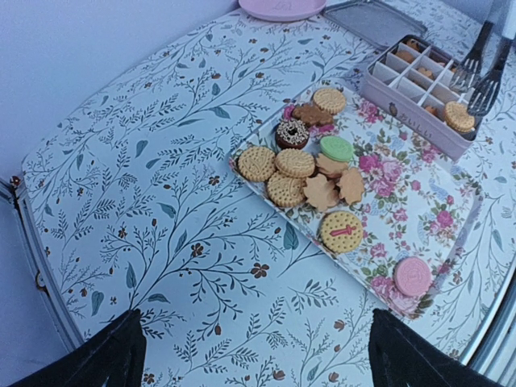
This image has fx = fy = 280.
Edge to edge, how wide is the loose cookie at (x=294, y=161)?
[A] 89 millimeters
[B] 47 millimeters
B
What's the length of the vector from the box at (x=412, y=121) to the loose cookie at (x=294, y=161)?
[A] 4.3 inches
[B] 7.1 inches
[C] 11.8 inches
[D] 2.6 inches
B
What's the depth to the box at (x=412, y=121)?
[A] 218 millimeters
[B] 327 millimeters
B
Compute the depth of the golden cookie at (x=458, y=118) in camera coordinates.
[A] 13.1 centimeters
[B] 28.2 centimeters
B
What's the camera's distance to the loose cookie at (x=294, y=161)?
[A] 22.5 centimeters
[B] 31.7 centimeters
B
